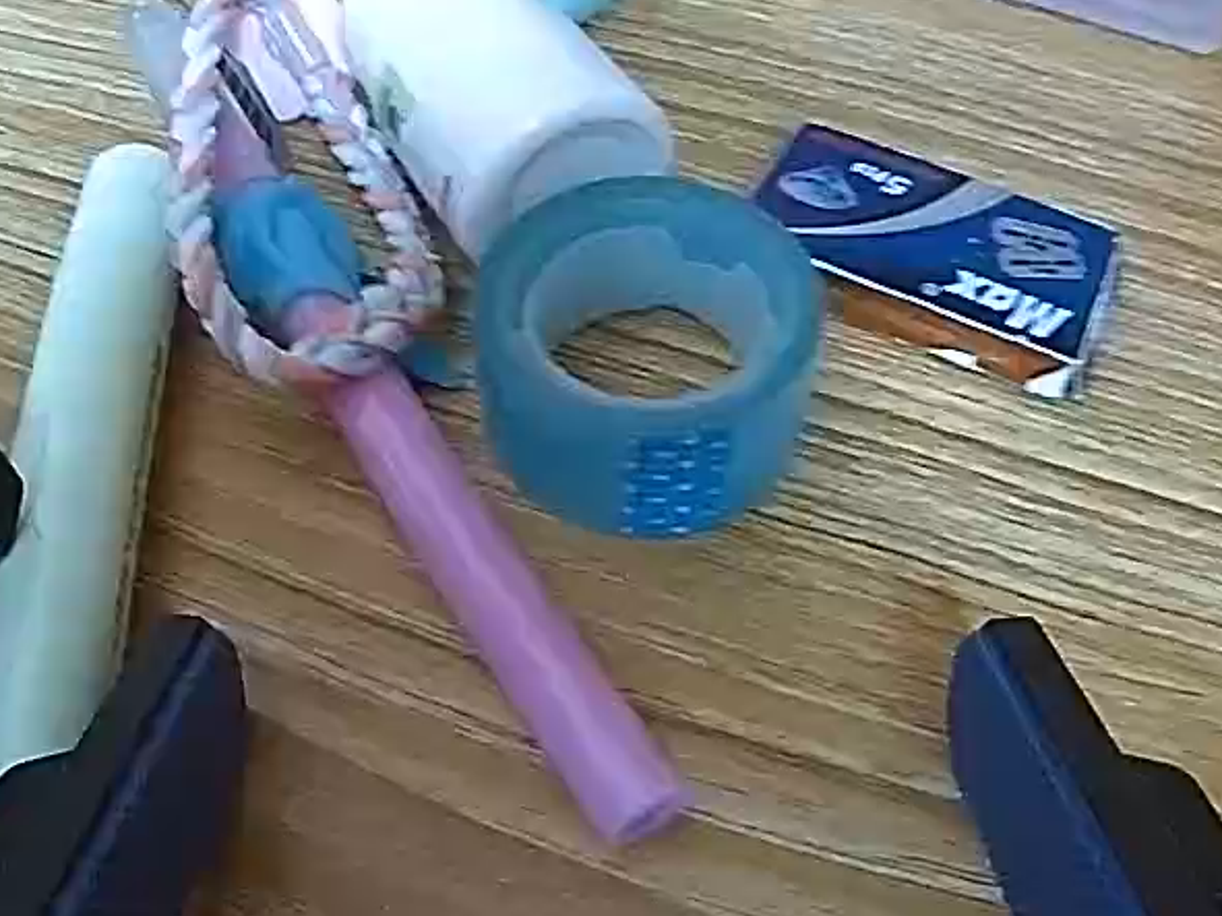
Swinging the camera to the left, is the pale green tube lost from view later or earlier than the middle of the current shot?
Later.

Were this image turned on its side counterclockwise, would the pale green tube be shown below or above the teal tape roll?
Below.

